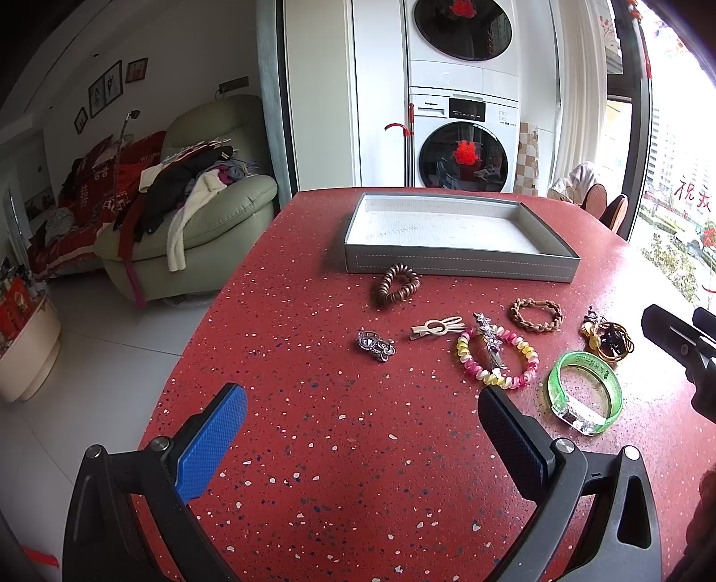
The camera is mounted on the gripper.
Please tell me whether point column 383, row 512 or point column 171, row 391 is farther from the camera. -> point column 171, row 391
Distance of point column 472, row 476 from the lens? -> approximately 13cm
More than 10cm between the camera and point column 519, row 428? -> nope
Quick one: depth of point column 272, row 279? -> approximately 32cm
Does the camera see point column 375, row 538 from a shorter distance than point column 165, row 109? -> yep
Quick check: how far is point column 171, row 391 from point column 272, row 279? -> approximately 18cm
